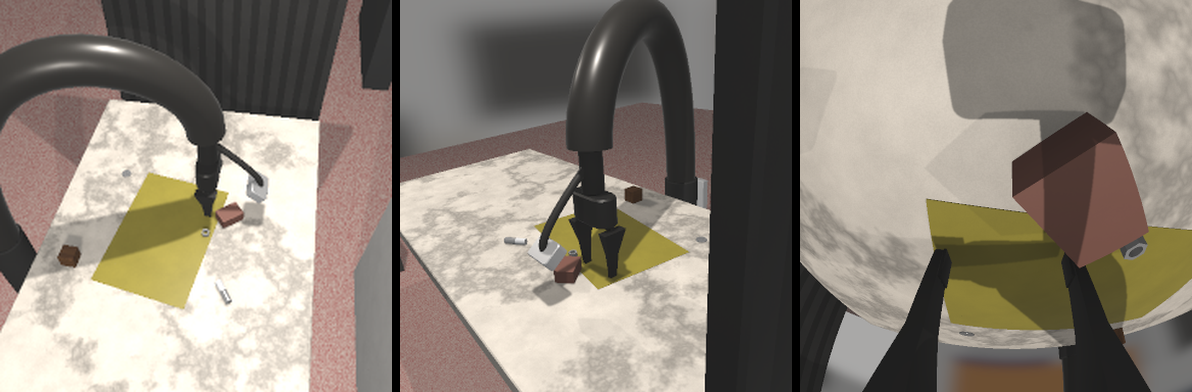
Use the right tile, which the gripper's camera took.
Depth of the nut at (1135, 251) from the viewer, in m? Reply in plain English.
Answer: Along the camera's viewing axis, the nut at (1135, 251) is 0.106 meters out.
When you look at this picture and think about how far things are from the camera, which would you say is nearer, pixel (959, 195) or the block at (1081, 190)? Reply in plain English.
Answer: Checking pixel (959, 195) against the block at (1081, 190), the one with less depth is the block at (1081, 190).
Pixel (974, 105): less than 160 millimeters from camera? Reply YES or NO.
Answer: YES
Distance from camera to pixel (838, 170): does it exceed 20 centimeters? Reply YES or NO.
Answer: NO
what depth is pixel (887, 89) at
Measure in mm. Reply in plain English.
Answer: Relative to the camera, pixel (887, 89) sits at a depth of 64 millimeters.
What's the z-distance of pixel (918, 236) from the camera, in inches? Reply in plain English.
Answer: From where the picture was taken, pixel (918, 236) is about 4.5 inches away.
